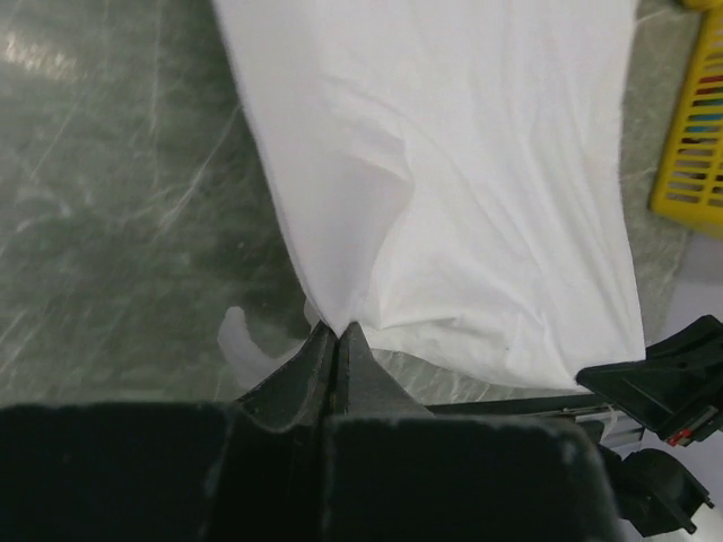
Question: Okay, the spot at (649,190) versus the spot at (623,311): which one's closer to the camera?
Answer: spot at (623,311)

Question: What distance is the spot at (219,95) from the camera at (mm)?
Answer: 247

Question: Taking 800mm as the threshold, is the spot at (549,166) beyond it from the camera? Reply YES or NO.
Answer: NO

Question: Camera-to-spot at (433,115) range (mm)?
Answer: 323

